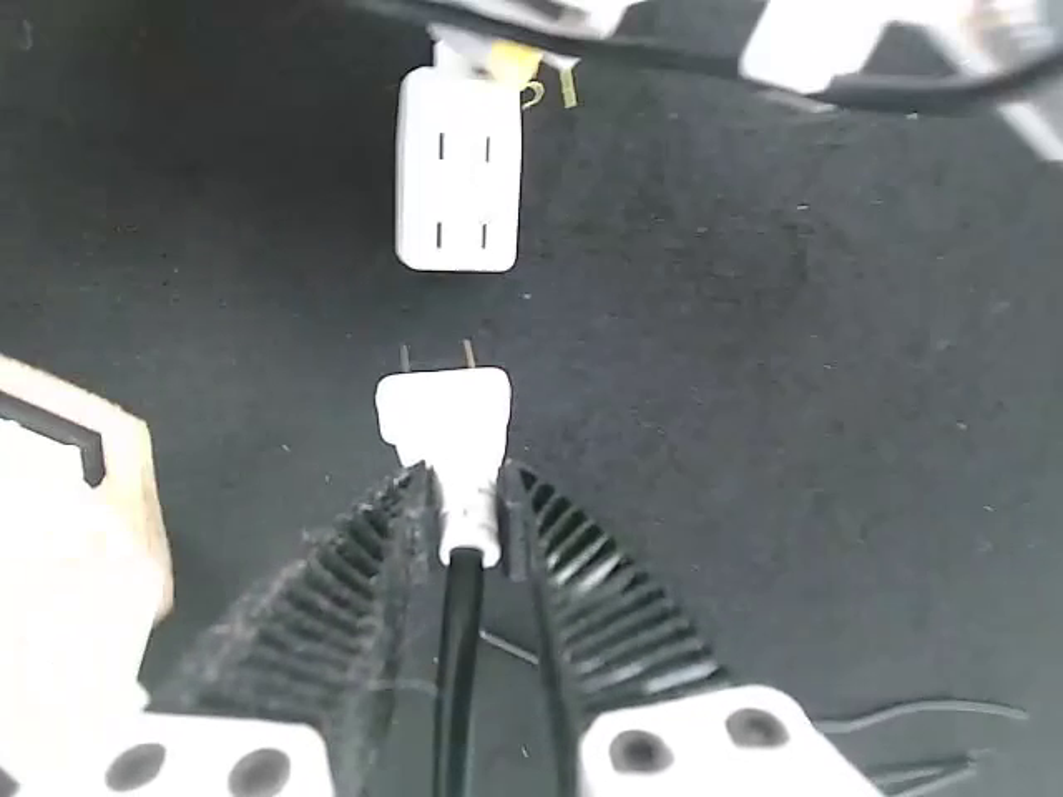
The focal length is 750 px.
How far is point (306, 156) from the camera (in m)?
0.193
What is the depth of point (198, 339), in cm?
20.0
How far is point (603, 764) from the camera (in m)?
0.071
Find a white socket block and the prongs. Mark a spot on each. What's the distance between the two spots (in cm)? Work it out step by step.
White socket block: pixel (457, 190), depth ≈ 18.7 cm
Prongs: pixel (470, 354), depth ≈ 22.2 cm
Offset across the image ≈ 3.9 cm
Depth offset = 22.2 - 18.7 = 3.5 cm
Total distance = sqrt(offset across the image^2 + depth offset^2) = sqrt(3.9^2 + 3.5^2) = 5.2 cm
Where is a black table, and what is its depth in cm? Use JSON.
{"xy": [831, 417], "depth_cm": 27.0}
